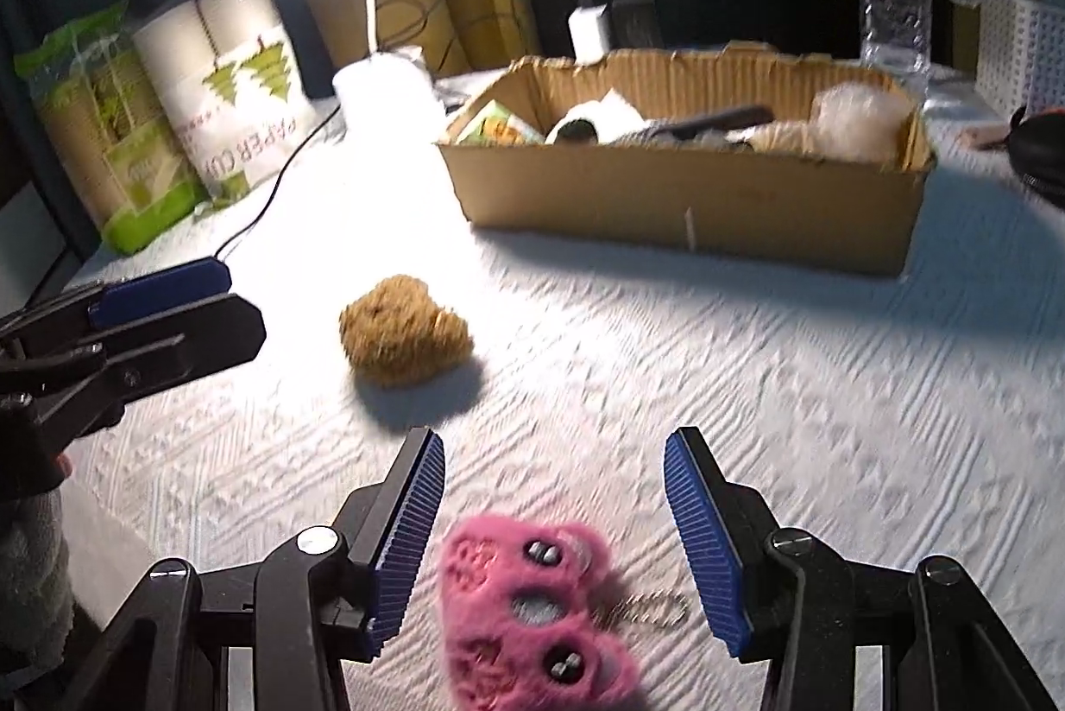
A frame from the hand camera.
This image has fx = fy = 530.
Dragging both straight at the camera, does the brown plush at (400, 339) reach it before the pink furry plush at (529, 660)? No
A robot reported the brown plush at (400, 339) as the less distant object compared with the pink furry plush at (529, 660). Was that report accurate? No
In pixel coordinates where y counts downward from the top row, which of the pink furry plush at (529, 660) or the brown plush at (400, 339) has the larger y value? The pink furry plush
